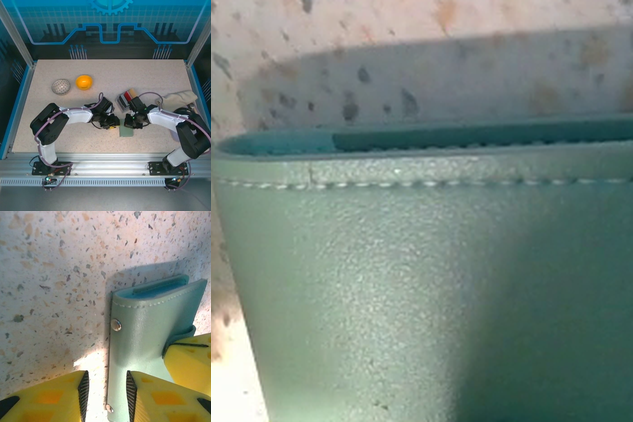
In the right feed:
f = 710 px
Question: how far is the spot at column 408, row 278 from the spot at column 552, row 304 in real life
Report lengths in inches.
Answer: 0.7in

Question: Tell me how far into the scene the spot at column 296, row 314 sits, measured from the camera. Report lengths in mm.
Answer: 98mm

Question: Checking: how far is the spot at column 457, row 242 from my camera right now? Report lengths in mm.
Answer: 84mm

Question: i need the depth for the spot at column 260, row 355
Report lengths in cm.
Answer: 10.6cm

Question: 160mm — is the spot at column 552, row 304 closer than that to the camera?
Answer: Yes

